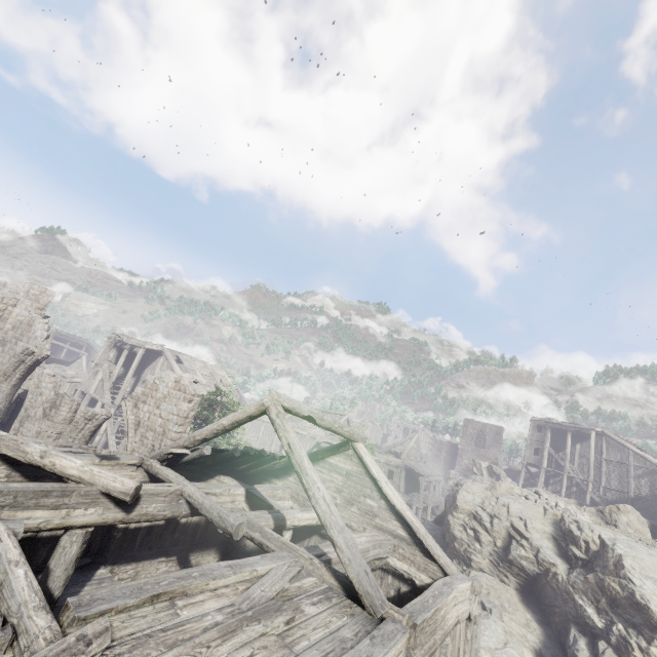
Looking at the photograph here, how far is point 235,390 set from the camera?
54.7m

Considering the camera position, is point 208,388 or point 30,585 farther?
point 208,388

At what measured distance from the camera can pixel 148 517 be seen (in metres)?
8.35

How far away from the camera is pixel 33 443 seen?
25.5 ft

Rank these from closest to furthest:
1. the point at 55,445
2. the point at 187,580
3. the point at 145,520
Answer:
the point at 187,580, the point at 145,520, the point at 55,445

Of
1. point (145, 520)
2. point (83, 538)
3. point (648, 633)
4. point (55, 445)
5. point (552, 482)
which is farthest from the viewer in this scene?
point (552, 482)

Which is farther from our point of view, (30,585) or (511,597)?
(511,597)

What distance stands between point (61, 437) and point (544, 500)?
25.0 metres

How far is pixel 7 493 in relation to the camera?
6191mm

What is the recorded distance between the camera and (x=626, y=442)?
35.1 m

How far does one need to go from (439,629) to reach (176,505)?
6948mm

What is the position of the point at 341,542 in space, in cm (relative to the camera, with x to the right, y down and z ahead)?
(26, 429, 659)

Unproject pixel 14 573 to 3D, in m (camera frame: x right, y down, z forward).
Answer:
(-3.89, 3.03, 4.07)

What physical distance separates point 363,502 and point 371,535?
1.39 meters

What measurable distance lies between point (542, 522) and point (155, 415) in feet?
62.7

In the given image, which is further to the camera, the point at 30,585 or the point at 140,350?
the point at 140,350

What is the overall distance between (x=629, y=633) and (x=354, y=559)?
12.7 m

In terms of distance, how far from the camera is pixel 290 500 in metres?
12.7

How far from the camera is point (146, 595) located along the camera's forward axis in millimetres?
4410

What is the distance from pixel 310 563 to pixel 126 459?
673cm

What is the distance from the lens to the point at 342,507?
11.6 metres

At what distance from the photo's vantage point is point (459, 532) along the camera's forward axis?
18.1 meters

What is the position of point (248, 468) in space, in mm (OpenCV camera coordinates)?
(-3207, 5649, 13242)
